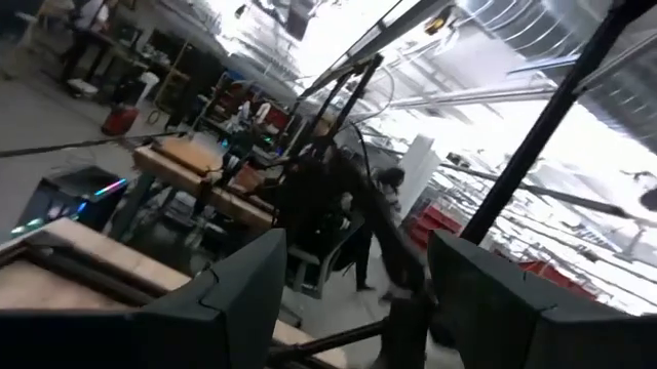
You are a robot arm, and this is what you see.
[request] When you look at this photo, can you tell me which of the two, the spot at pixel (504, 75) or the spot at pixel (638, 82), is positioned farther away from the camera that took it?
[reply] spot at pixel (504, 75)
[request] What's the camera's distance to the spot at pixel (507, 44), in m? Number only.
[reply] 2.38
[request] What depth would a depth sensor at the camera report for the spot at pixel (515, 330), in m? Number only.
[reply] 0.07
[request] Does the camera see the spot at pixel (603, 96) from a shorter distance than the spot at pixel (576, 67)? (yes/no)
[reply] No.
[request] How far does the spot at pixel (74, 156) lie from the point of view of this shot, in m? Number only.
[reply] 3.00
